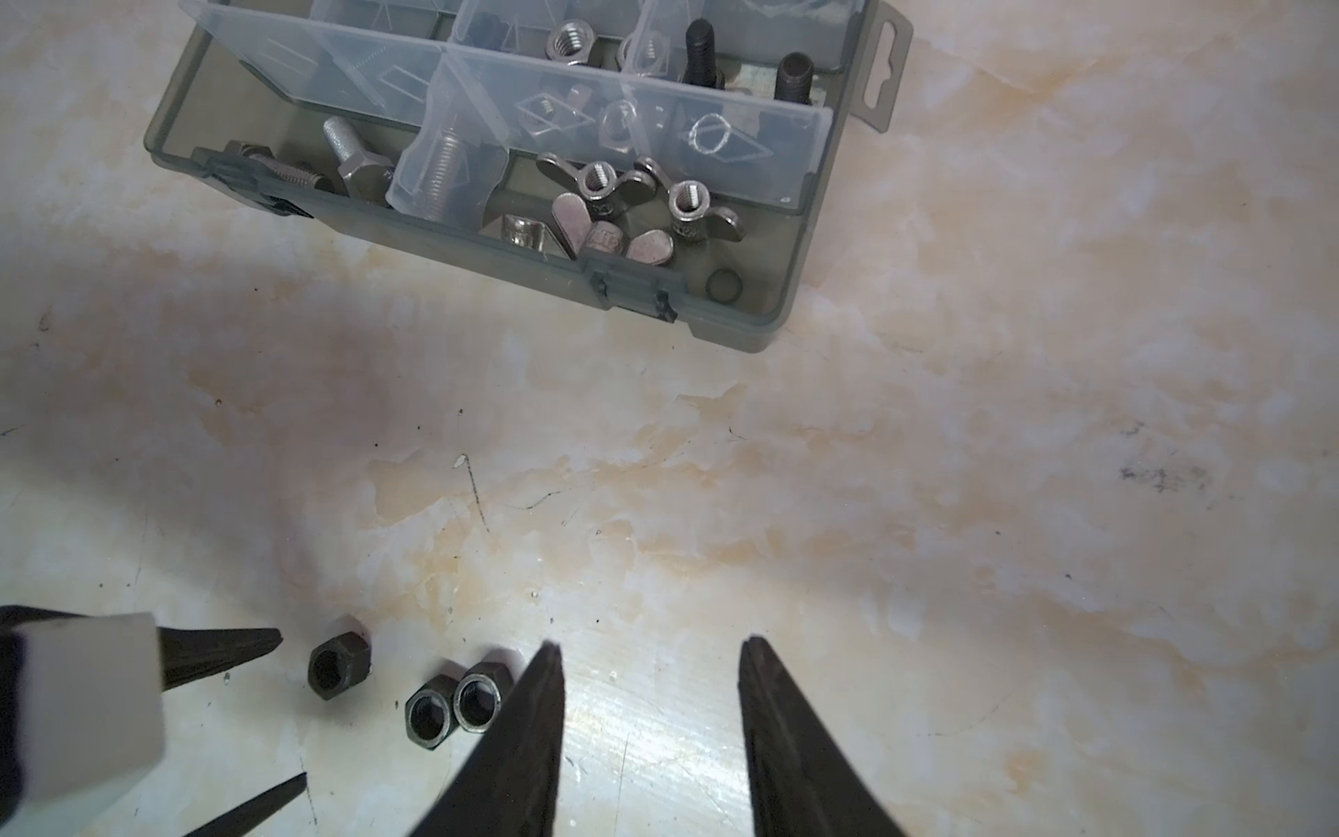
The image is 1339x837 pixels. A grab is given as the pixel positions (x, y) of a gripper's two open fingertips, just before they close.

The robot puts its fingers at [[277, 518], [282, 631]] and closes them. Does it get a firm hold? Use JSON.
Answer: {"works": false, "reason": "misses"}

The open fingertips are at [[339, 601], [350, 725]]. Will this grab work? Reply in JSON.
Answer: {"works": true}

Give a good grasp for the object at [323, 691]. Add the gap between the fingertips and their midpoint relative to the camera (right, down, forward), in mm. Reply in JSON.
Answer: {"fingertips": [[337, 608], [358, 716]], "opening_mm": 43, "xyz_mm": [-133, 107, 205]}

